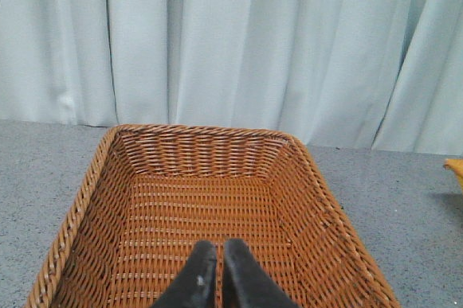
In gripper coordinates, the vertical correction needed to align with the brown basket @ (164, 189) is 0.11 meters down.
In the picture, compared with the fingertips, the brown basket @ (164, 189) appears higher.
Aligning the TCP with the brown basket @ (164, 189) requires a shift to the left.
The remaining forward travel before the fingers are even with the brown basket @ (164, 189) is 0.34 meters.
